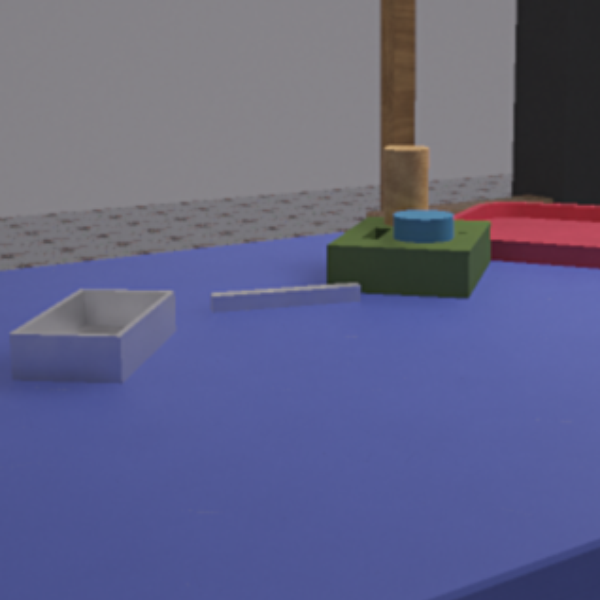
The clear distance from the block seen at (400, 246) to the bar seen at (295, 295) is 1.5 cm.
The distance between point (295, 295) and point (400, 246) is 8.5 cm.
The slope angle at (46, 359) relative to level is 90 deg.
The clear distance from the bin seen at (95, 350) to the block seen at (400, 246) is 13.8 cm.
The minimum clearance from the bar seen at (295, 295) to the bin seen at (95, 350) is 4.9 cm.
